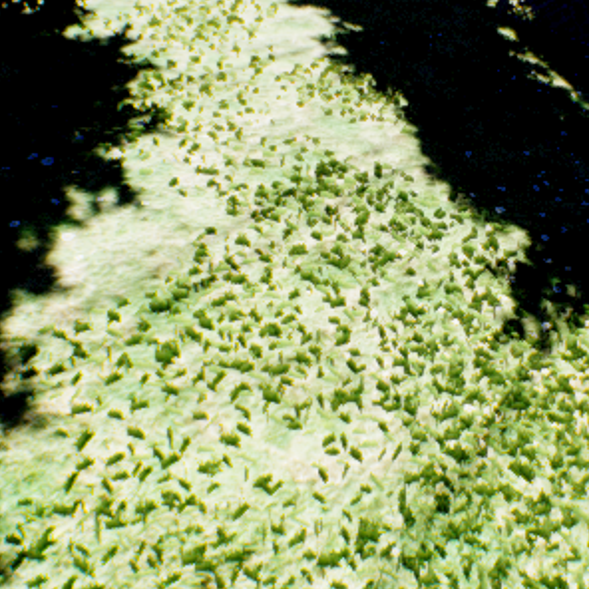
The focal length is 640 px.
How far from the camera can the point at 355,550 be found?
11.7ft

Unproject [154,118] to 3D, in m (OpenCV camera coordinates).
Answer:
(-1.39, -1.82, 6.68)

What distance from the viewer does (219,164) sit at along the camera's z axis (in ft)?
20.6

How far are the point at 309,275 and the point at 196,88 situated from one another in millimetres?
3431

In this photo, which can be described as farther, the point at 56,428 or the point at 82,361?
the point at 82,361

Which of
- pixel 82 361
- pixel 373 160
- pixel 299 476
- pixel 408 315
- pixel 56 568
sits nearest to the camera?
pixel 56 568

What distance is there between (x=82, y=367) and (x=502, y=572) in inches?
109

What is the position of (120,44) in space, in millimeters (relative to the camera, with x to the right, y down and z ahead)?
(-2114, -3121, 8083)

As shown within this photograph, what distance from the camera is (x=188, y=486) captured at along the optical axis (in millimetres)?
3817

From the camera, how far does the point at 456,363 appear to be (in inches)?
181

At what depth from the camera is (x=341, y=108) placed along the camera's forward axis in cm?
744

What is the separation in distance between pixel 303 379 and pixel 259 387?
0.29m

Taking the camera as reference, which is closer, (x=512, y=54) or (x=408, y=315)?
(x=408, y=315)

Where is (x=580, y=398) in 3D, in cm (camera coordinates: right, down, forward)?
(205, 75, 442)

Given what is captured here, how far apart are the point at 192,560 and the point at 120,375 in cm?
128

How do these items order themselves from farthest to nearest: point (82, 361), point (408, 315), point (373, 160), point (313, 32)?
point (313, 32)
point (373, 160)
point (408, 315)
point (82, 361)

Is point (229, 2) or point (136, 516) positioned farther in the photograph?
point (229, 2)

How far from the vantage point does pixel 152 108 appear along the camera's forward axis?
22.5 ft

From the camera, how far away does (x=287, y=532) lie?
3.67 metres

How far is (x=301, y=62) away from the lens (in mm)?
8319

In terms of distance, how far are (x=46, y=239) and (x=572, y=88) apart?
7404 mm

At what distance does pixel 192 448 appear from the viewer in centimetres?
402

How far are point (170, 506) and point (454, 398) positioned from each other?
1.86m
